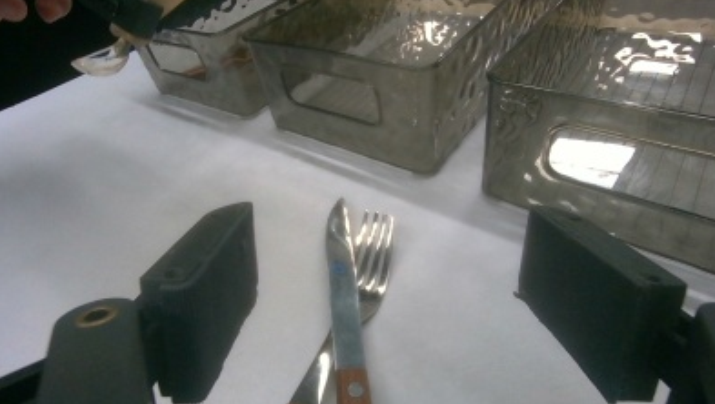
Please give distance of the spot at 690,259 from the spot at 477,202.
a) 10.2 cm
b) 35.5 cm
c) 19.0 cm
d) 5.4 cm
a
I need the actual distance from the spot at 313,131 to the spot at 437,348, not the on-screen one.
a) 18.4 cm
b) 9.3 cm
a
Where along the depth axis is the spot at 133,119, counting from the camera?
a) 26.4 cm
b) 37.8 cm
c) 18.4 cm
b
